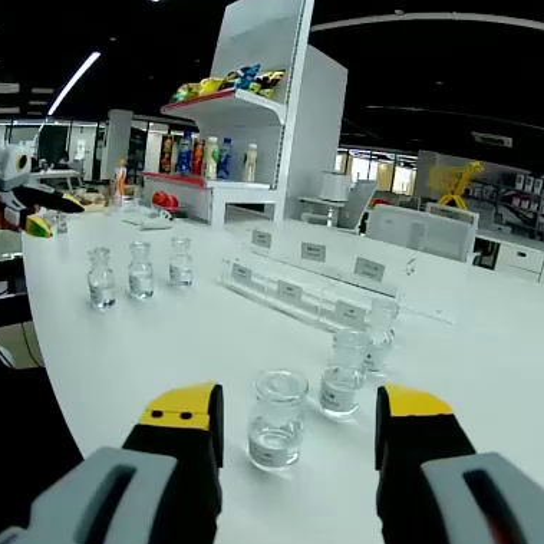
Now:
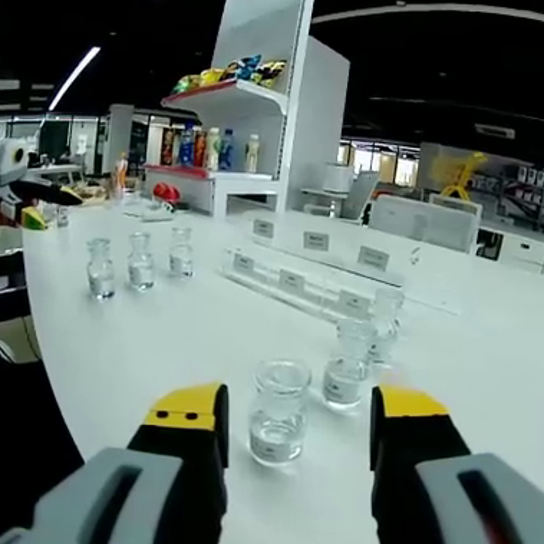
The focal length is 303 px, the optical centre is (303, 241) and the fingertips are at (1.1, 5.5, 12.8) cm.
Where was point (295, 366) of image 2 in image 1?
[293, 375]
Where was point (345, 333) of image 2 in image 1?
[341, 343]
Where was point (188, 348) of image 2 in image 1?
[188, 356]
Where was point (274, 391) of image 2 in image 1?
[273, 399]
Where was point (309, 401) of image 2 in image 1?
[306, 408]
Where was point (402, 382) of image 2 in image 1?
[405, 384]
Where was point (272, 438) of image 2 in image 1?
[270, 444]
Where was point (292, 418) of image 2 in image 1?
[290, 424]
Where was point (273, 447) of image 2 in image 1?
[271, 452]
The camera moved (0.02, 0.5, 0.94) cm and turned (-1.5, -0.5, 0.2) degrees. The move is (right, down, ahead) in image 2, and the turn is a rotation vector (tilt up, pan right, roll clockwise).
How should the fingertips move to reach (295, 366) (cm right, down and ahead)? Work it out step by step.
Match in image 1: (293, 375)
Lens distortion: small
With the camera's turn undone = (293, 375) rotated by (1.5, 0.5, -0.2) degrees = (296, 366)
Disparity in x = 296 - 295 = 1 px, too small to triangulate
Depth by eye ≈ 19.9 cm
Right of the camera ≈ -0.5 cm
Down from the camera ≈ 8.7 cm
From the fingertips = (right, down, depth) - fingertips = (-0.5, 8.7, 19.9) - (1.1, 5.5, 12.8) = (-1.6, 3.2, 7.1) cm
Is that point where the fingertips would close? no
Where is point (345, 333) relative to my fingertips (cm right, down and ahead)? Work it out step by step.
Match in image 1: (341, 343)
Lens distortion: small
With the camera's turn undone = (341, 343) rotated by (1.5, 0.5, -0.2) degrees = (344, 334)
Disparity in x = 344 - 345 = -1 px, too small to triangulate
Depth by eye ≈ 25.6 cm
Right of the camera ≈ 3.7 cm
Down from the camera ≈ 8.1 cm
From the fingertips = (right, down, depth) - fingertips = (3.7, 8.1, 25.6) - (1.1, 5.5, 12.8) = (2.6, 2.6, 12.8) cm
Is that point where the fingertips would close? no
